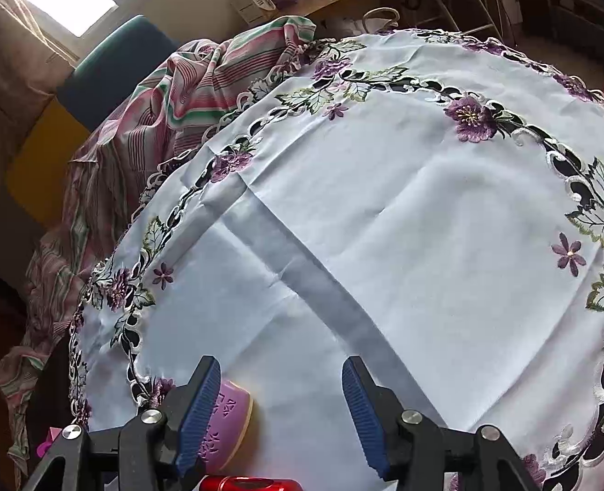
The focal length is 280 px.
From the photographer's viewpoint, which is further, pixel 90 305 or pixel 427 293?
pixel 90 305

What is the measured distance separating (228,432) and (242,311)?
0.313 ft

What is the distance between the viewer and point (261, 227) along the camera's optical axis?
249 millimetres

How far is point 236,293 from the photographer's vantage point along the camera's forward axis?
227mm

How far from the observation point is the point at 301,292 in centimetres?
19.8

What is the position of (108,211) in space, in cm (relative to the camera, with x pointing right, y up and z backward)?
(-41.5, 9.0, -50.9)

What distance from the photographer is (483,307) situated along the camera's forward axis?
0.135m

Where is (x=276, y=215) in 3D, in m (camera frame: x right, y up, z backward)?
(-0.022, 0.026, -0.248)

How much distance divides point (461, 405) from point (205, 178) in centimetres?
35.3

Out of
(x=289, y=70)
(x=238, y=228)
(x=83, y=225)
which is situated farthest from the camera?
(x=83, y=225)

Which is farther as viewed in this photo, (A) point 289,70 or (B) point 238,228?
(A) point 289,70

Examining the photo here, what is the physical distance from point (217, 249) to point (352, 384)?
20.0 cm

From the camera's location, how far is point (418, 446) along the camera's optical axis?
0.183 feet

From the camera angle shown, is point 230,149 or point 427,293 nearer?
point 427,293

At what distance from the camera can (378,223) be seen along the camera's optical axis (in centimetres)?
19.8

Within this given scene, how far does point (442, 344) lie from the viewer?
0.136 m

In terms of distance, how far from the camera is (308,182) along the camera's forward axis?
9.88 inches

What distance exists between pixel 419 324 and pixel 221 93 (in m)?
0.436

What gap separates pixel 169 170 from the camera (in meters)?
0.412

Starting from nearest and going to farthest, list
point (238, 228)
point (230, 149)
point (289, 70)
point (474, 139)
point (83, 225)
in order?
point (474, 139)
point (238, 228)
point (230, 149)
point (289, 70)
point (83, 225)

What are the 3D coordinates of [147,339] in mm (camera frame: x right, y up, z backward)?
(-162, -95, -252)

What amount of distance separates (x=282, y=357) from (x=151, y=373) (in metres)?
0.151

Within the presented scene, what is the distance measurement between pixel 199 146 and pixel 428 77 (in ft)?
1.121
